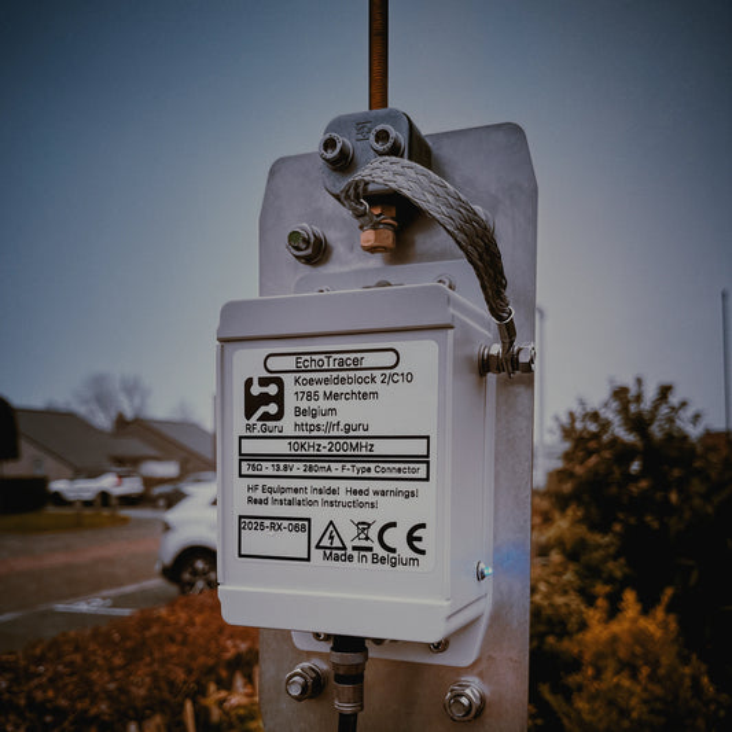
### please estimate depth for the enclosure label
Around 331 millimetres.

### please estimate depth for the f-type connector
Around 338 millimetres.

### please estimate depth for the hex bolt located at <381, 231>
Around 366 millimetres.

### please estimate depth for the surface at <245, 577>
Around 342 millimetres.

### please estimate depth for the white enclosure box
Around 328 millimetres.

